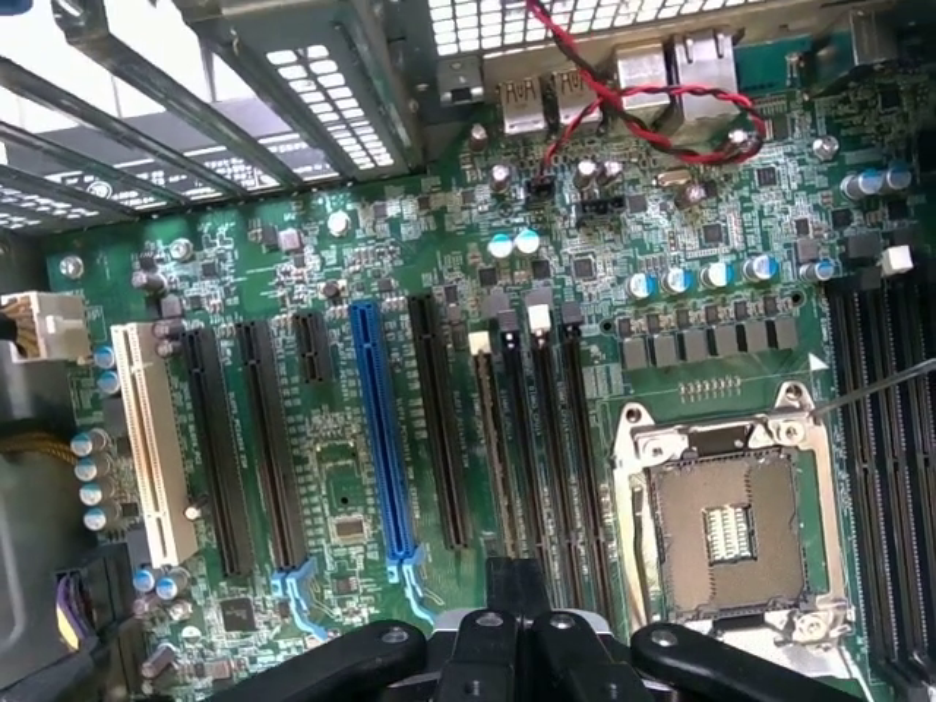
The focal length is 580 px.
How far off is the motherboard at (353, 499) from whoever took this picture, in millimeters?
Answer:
About 212 millimeters from the camera.
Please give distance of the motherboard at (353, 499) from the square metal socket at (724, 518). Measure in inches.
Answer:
Around 5.3 inches.
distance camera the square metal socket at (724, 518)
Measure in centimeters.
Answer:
I'd estimate 20.5 centimeters.
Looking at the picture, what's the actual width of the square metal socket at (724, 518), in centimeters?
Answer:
4.3 centimeters
